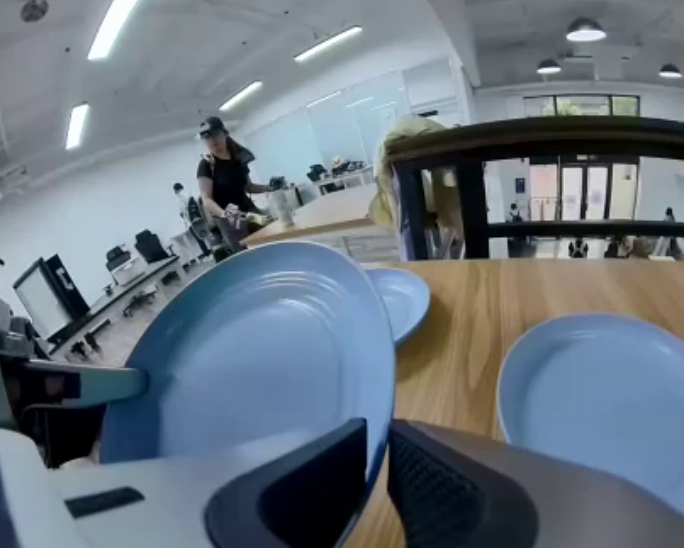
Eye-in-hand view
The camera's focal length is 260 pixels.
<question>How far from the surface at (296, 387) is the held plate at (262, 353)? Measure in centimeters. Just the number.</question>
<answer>3.9</answer>
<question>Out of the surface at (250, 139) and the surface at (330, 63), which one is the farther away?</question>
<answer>surface at (250, 139)</answer>
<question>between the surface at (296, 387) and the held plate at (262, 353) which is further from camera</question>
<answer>held plate at (262, 353)</answer>
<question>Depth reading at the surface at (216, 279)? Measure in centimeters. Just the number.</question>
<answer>21.8</answer>
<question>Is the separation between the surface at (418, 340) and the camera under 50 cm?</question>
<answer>yes</answer>
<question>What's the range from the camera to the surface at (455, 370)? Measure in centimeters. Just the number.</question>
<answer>26.8</answer>
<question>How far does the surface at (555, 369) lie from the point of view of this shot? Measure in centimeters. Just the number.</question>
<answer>20.7</answer>
